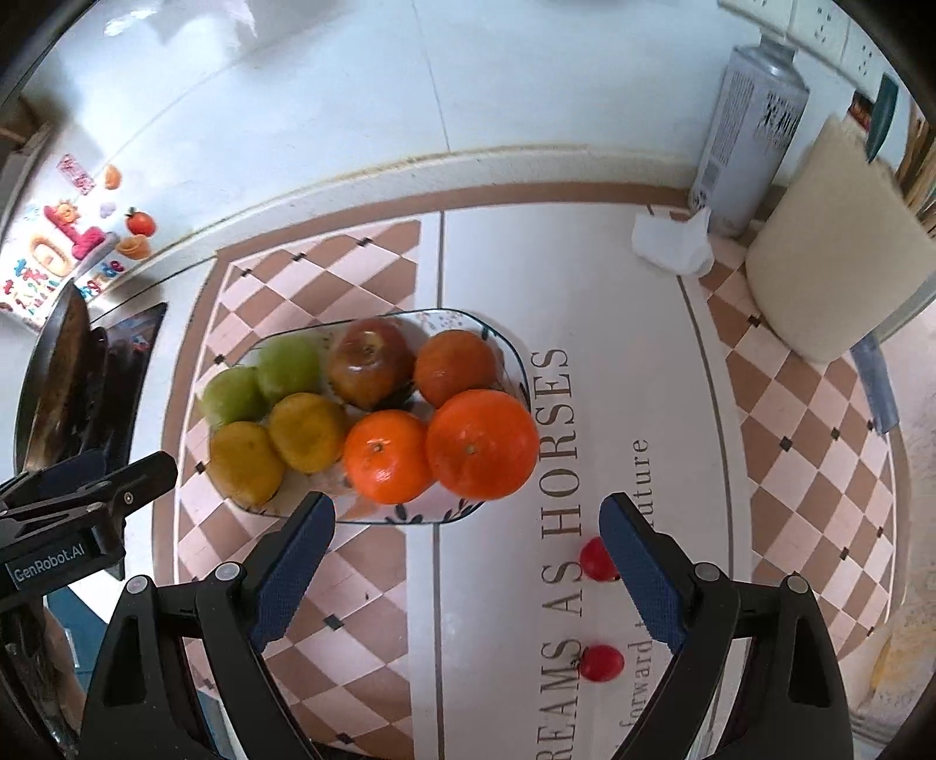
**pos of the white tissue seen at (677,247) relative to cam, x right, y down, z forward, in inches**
(8.0, -5.7, 11.1)

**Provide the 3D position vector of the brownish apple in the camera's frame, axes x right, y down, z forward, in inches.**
(-2.3, -0.9, 8.9)

